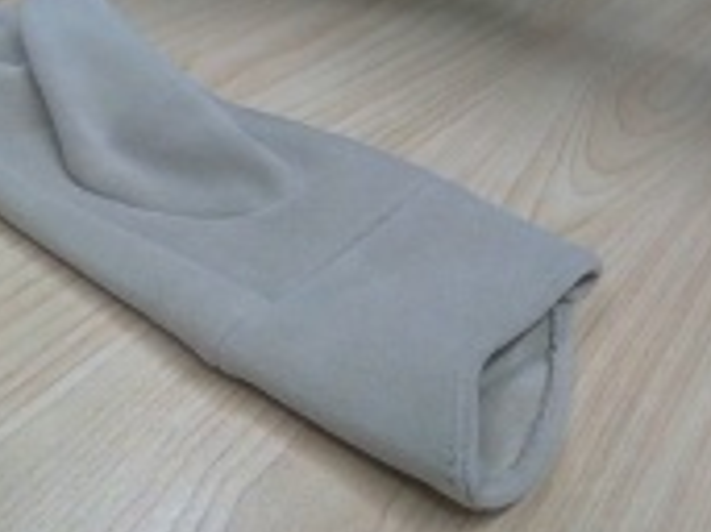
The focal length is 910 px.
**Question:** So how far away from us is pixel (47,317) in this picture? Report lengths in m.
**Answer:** 0.190m.

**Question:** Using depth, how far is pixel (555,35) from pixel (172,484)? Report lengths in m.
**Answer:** 0.248m.

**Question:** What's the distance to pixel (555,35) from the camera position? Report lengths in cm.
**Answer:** 34.5cm.

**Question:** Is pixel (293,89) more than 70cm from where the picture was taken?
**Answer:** No.

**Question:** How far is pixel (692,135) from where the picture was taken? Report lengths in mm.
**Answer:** 293mm.

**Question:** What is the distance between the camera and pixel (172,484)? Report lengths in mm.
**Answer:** 161mm.

